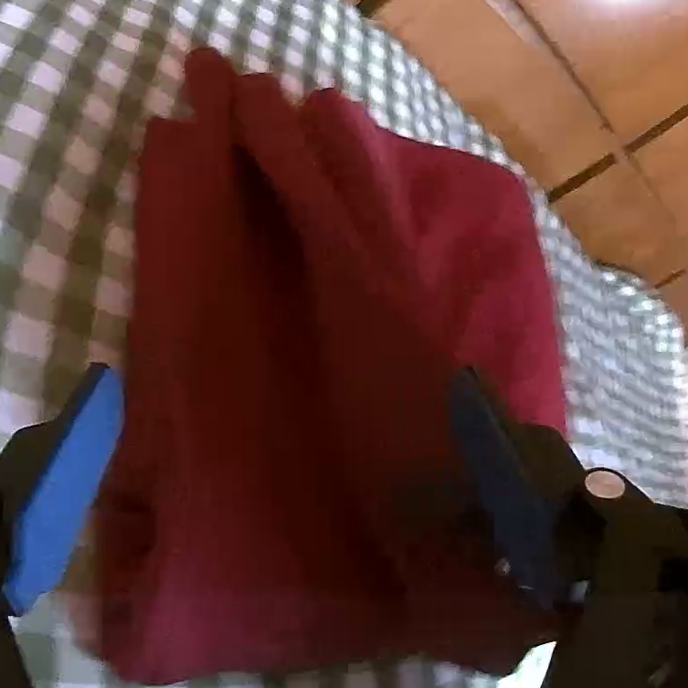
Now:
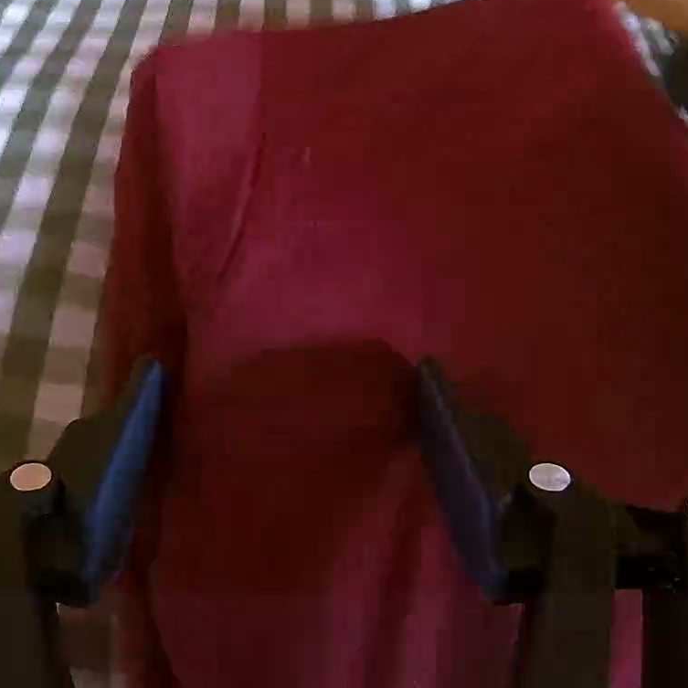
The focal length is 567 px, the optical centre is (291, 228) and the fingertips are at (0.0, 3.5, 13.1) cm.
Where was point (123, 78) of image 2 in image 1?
[118, 45]
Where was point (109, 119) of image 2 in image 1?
[99, 80]
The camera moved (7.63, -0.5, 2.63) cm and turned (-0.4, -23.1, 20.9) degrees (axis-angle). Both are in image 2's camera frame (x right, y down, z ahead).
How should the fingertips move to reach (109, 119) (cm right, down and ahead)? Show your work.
Same point in image 1: (99, 80)
Lens distortion: noticeable, but triangulation still works here
Without the rotation = (99, 80) rotated by (0.4, 23.1, -20.9) degrees = (292, 119)
Parallax in x = 292 - 109 = 183 px
Pixels from centre = 292 - 291 = 1 px
Depth = (focal length · move right - pixels from centre · move ahead) / parallax = (567 · 7.63 - 1 · 2.63) / 183 = (4326.21 - 2.63) / 183 = 4323.58 / 183 = 23.6 cm
Right of the camera ≈ -8.0 cm
Down from the camera ≈ -4.8 cm
From the fingertips = (right, down, depth) - fingertips = (-8.0, -4.8, 23.6) - (0.0, 3.5, 13.1) = (-8.0, -8.3, 10.5) cm
Would the fingertips close on that exact spot? no
